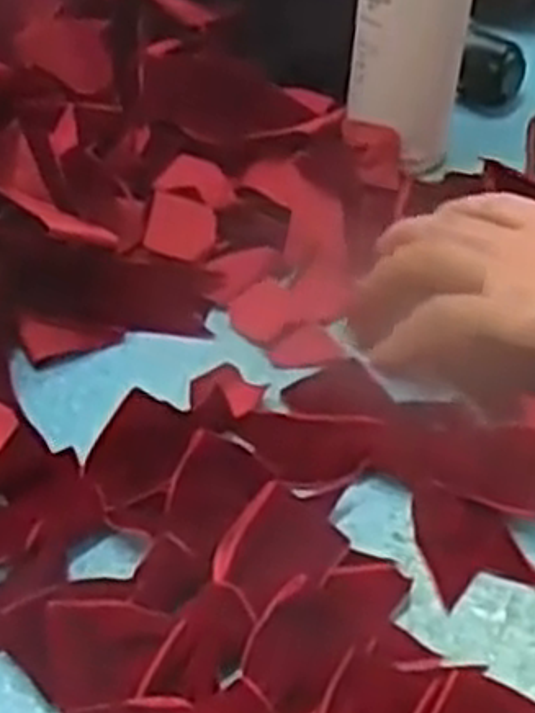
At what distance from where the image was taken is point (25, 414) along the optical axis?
51.8cm

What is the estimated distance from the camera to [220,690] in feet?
1.38

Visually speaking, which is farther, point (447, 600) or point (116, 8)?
point (116, 8)

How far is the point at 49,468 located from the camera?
1.647ft

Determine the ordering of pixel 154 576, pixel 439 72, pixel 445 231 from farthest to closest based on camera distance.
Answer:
pixel 439 72 > pixel 445 231 > pixel 154 576

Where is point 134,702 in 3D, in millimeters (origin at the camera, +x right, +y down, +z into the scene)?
(-45, 119, 411)

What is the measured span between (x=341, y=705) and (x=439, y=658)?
0.04 metres

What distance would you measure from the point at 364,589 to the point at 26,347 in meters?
0.19

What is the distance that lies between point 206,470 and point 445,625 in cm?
10.8

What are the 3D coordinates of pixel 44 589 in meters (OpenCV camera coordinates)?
(-0.083, 0.087, 0.448)

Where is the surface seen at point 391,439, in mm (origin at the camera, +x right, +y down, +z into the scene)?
(53, 35, 517)

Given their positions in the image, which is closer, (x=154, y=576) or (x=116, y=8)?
(x=154, y=576)

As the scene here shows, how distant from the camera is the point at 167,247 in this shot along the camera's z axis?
0.59 meters

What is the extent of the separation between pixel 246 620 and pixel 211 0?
1.232 feet

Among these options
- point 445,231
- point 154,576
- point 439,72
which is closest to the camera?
point 154,576

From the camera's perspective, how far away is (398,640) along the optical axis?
0.44 meters

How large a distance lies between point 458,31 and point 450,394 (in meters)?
0.21

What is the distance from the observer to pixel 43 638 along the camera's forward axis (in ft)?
1.39

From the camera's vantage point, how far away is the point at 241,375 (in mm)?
549

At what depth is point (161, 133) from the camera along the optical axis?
0.62 meters

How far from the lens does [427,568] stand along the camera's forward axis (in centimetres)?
47.4

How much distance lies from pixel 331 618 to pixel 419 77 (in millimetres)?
324

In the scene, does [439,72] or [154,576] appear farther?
[439,72]
